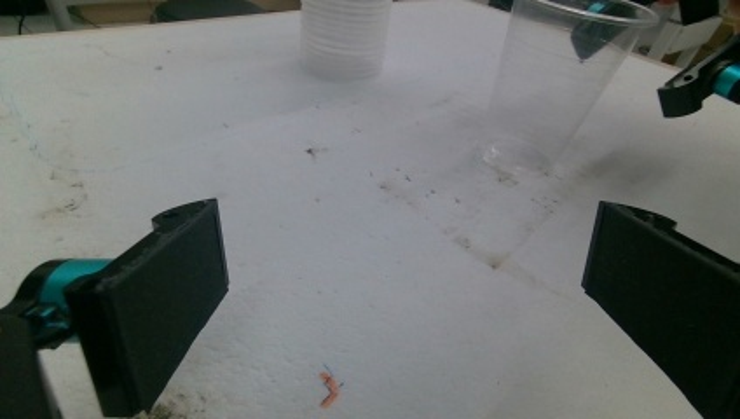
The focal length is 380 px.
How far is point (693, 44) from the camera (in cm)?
249.6
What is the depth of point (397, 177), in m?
0.22
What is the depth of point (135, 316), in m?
0.06
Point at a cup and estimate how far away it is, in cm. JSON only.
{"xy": [342, 23], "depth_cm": 27.7}
